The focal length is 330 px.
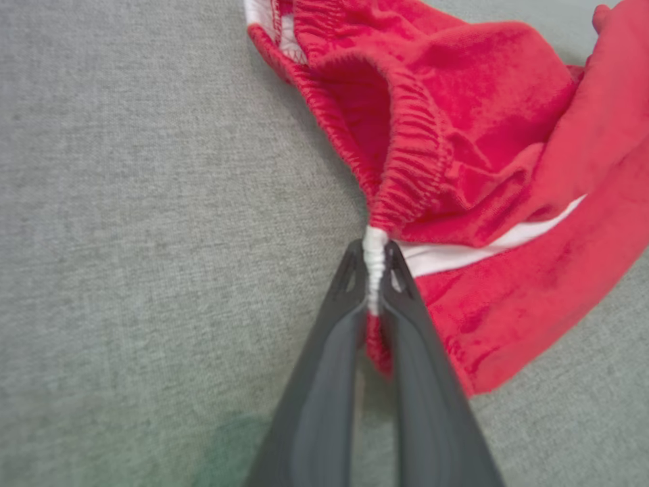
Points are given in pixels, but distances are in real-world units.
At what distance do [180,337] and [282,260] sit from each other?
0.034 meters

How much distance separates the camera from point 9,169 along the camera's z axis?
98 millimetres

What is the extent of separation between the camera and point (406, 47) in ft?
0.400

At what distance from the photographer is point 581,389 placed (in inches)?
4.25

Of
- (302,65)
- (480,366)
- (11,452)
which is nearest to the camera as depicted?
(11,452)

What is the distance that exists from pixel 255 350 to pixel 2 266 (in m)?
0.067

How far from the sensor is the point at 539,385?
0.105 meters

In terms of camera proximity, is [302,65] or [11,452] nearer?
[11,452]

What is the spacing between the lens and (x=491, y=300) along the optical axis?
0.108m

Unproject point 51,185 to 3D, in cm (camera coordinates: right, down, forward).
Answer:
(-7.8, -1.7, 9.9)

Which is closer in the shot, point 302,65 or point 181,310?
point 181,310

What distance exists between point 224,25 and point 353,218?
11.0 centimetres

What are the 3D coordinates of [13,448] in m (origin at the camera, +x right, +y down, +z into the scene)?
(-0.066, 0.044, 0.073)

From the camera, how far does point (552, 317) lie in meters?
0.105

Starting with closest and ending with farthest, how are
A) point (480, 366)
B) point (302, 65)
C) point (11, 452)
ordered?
point (11, 452), point (480, 366), point (302, 65)

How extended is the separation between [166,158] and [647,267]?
0.213 metres

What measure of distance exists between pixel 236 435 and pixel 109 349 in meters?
0.037

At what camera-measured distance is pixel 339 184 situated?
119 millimetres

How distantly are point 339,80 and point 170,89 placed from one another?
0.062 m

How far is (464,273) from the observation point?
111 millimetres

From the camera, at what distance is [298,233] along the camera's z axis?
108 millimetres

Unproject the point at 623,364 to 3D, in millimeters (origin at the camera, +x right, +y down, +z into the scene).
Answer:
(118, 48, 116)

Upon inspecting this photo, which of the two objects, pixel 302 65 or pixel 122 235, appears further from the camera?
pixel 302 65
